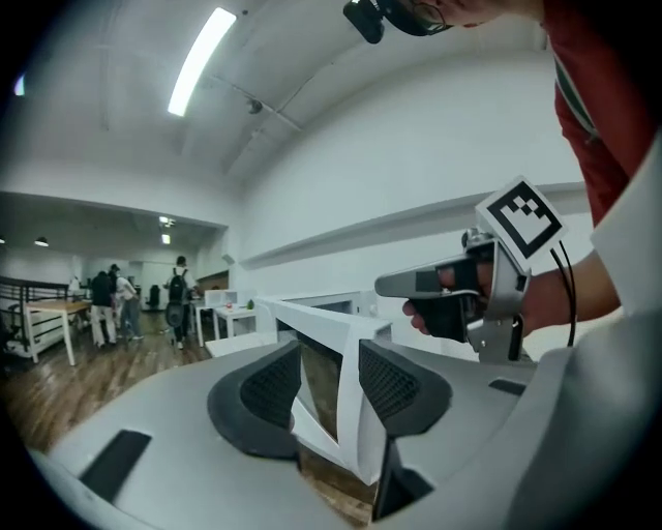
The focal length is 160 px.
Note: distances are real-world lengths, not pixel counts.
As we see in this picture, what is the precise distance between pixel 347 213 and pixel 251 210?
1.83 m

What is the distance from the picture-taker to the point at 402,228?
1079mm

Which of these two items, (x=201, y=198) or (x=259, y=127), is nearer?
(x=259, y=127)

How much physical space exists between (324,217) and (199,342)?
3005mm

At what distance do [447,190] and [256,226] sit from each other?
2.25 metres

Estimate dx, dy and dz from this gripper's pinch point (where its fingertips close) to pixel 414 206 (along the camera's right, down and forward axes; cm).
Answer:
(50.6, -41.2, 78.2)

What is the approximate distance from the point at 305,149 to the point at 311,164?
31.3cm

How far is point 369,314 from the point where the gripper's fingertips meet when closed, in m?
0.54

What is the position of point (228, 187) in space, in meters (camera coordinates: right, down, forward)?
(-1.917, -1.379, 2.386)

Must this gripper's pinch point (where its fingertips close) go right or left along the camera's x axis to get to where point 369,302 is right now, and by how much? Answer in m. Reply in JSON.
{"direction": "right", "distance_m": 0.141}

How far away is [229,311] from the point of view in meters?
1.68

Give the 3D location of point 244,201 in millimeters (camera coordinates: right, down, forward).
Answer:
(-1602, -1124, 2513)

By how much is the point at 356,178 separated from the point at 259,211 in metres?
1.57

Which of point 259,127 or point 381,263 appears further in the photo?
point 259,127

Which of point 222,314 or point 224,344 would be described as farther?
point 222,314

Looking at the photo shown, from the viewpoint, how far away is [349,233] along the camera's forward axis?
135.1 cm

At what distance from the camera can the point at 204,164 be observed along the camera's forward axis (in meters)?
2.00

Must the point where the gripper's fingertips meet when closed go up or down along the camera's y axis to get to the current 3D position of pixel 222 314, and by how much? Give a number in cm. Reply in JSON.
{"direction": "down", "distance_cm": 54.2}

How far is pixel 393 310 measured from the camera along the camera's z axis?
42.28 inches

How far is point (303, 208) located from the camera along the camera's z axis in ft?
4.95

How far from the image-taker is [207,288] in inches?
171.49

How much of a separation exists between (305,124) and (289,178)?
0.82 m

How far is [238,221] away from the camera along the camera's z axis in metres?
2.54

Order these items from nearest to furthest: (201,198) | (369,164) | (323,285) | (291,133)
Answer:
(369,164) < (323,285) < (291,133) < (201,198)

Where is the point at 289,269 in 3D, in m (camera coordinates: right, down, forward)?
(-0.519, 0.077, 1.809)

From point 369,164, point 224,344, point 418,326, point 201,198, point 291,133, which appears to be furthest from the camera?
point 201,198

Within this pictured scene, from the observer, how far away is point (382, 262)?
115.5 cm
